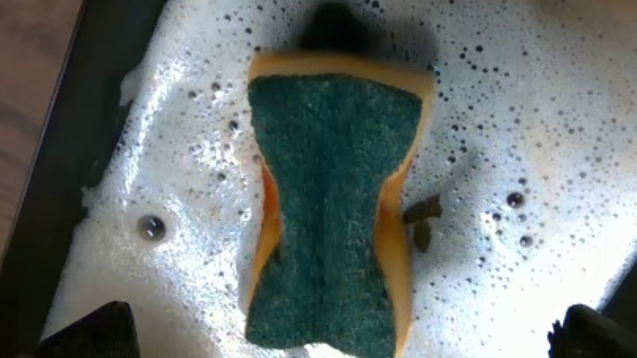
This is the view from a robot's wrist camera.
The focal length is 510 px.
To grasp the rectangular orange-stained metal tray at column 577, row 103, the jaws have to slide right.
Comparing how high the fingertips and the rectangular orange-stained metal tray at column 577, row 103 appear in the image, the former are lower.
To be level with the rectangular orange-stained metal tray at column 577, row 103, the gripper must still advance 8.1 centimetres.
